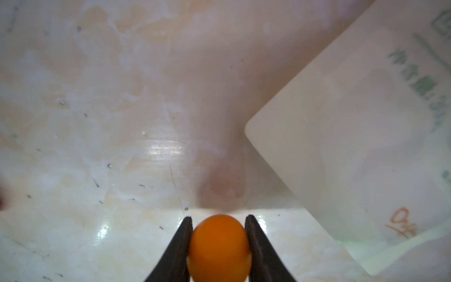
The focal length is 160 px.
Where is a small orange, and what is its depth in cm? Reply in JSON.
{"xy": [219, 256], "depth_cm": 6.8}
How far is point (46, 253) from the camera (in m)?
0.127
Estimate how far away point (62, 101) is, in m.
0.083
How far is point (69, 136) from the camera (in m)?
0.090
